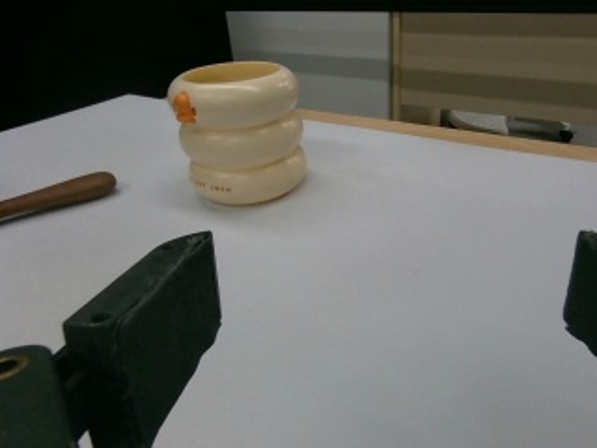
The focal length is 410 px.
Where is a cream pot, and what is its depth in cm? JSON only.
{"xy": [239, 131], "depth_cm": 30.5}
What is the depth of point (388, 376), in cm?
19.4
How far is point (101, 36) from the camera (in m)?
1.37
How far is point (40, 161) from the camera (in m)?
0.44
